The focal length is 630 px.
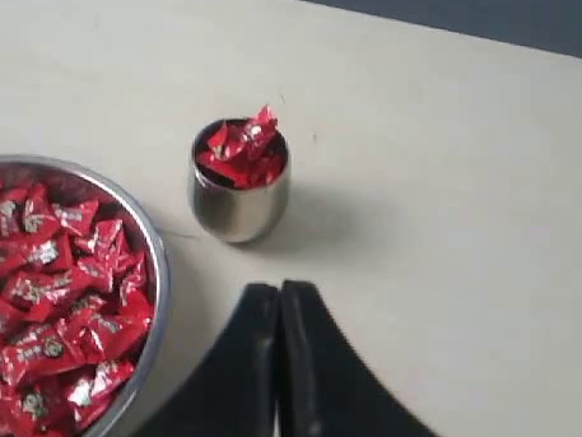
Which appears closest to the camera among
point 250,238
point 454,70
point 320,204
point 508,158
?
point 250,238

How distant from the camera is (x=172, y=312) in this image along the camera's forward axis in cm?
43.5

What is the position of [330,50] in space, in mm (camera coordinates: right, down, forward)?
(38, -161, 592)

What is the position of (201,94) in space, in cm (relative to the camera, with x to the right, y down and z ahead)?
(-7.9, -10.9, 54.5)

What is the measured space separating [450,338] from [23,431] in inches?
10.75

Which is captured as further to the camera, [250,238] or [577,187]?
[577,187]

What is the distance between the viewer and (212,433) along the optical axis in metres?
0.072

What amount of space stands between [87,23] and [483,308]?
43.1 cm

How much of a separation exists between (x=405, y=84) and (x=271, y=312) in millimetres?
504

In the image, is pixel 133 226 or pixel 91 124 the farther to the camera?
pixel 91 124

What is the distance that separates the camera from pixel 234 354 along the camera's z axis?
9.0 centimetres

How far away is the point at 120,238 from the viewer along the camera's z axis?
1.434 ft

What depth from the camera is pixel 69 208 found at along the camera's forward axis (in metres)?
0.453

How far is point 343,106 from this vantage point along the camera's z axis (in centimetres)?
55.3

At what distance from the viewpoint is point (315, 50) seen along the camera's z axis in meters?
0.590

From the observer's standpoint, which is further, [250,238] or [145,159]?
[145,159]

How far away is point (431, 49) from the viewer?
60.5cm

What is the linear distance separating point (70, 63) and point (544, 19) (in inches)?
25.80

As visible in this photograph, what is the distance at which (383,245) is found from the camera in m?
0.480

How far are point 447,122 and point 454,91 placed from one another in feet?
0.138

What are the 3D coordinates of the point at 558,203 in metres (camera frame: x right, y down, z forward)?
(0.217, -0.013, 0.517)

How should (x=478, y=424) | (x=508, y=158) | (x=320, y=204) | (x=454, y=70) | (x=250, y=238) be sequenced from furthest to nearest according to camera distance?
(x=454, y=70)
(x=508, y=158)
(x=320, y=204)
(x=250, y=238)
(x=478, y=424)

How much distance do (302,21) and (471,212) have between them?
0.840 feet
